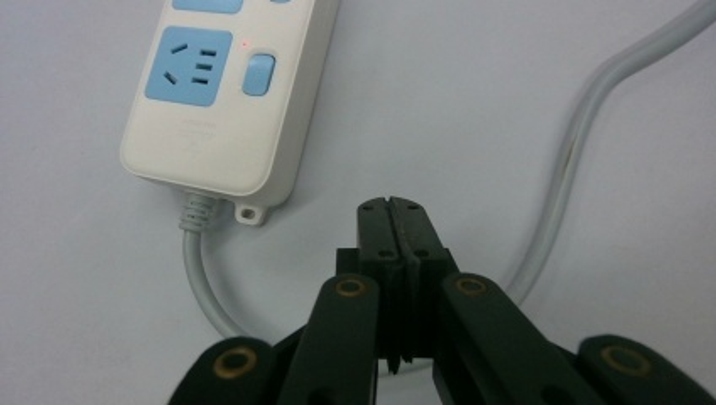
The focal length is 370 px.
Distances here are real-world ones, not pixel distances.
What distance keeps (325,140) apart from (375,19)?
2.54 inches

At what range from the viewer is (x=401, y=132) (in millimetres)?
164

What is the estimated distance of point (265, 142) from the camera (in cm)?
14.2

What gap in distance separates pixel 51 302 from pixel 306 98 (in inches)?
6.35

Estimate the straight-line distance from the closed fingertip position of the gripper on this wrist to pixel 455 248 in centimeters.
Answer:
5.1

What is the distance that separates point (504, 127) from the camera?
6.17 inches

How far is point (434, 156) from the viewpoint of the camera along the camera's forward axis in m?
0.160

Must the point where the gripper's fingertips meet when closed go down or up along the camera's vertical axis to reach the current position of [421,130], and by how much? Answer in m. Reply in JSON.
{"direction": "up", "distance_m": 0.038}

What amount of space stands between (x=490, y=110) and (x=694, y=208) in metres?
0.086

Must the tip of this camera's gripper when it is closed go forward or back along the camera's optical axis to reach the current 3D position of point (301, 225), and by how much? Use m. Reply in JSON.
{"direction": "forward", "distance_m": 0.052}

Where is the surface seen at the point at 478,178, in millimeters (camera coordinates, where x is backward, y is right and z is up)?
(-155, 52, 10)

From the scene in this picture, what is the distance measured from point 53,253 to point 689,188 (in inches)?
11.36

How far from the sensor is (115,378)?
0.167 m

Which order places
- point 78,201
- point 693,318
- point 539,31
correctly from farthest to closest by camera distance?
point 78,201
point 539,31
point 693,318

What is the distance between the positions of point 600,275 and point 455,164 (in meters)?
0.071

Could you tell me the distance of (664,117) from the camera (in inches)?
5.78

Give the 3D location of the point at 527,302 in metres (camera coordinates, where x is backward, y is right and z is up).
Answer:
(-0.144, 0.068, -0.040)

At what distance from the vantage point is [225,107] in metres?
0.148

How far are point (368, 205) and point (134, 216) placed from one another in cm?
13.1

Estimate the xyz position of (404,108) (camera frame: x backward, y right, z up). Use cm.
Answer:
(-16.5, 2.2, 4.2)

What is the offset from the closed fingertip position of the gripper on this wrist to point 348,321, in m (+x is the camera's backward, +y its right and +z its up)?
(0.050, -0.012, -0.014)

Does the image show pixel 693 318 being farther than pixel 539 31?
No

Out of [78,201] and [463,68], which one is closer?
[463,68]

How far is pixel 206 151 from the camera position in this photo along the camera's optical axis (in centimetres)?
14.6

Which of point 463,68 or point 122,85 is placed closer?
point 463,68

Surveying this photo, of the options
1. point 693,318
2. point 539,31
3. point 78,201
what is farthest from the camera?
point 78,201

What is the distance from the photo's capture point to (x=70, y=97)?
19.9 centimetres
